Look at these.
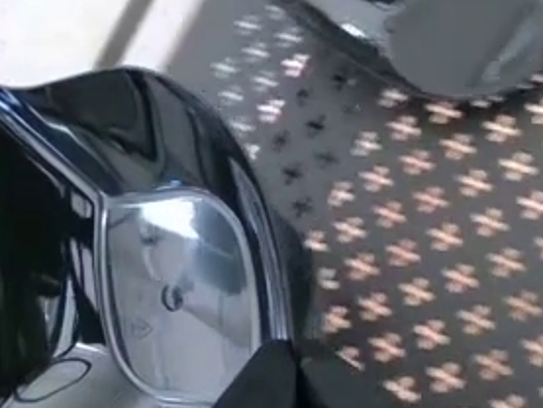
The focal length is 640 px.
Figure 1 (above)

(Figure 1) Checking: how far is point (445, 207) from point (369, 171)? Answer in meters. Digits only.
0.022
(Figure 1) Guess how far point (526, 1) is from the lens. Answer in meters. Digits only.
0.168
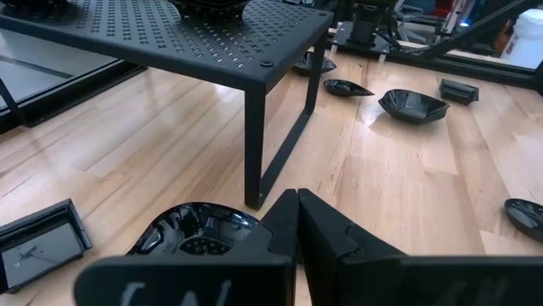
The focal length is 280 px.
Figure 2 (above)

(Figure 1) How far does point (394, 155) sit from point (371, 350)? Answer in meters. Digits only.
0.051
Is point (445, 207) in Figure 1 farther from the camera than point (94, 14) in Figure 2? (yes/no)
no
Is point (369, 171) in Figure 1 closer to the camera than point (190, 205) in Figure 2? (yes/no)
yes
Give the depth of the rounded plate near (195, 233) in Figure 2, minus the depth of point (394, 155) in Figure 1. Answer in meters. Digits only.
0.040
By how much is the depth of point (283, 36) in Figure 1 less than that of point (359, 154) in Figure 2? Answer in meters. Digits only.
0.150
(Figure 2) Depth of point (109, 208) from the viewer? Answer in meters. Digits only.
0.256
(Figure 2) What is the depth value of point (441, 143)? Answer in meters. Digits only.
0.380
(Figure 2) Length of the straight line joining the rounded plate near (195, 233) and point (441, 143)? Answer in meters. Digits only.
0.347
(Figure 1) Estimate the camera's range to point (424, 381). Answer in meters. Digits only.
0.147
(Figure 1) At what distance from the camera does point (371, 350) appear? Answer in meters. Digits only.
0.154
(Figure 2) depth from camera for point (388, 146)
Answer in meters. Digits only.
0.364
